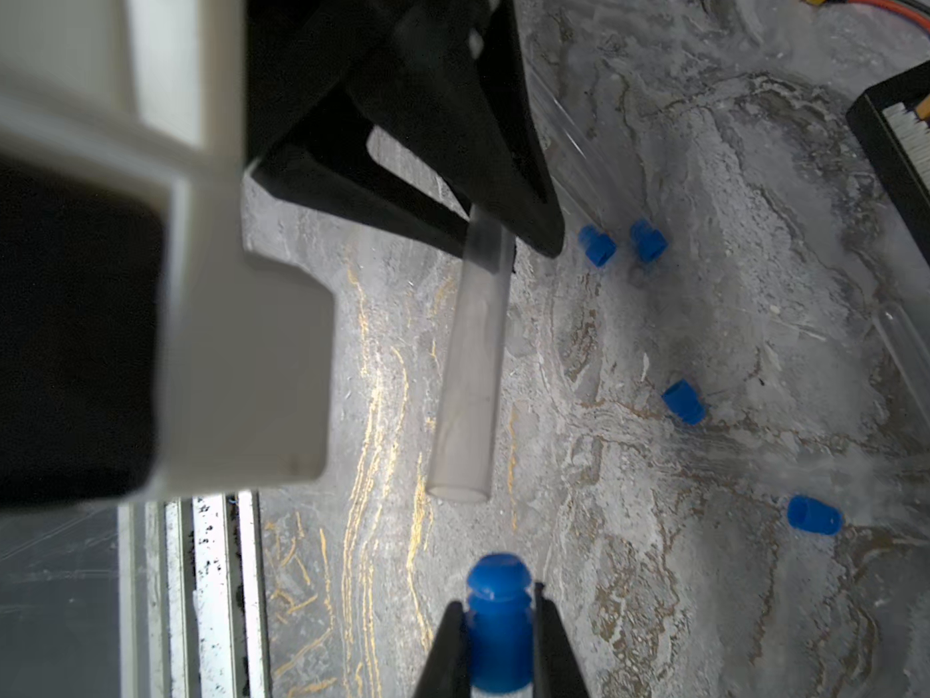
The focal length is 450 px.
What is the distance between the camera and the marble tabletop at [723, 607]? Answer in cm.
23.4
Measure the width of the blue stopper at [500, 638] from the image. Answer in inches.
0.5
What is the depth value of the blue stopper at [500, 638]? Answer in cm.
8.4
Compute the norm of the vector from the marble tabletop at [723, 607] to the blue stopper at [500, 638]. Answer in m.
0.199
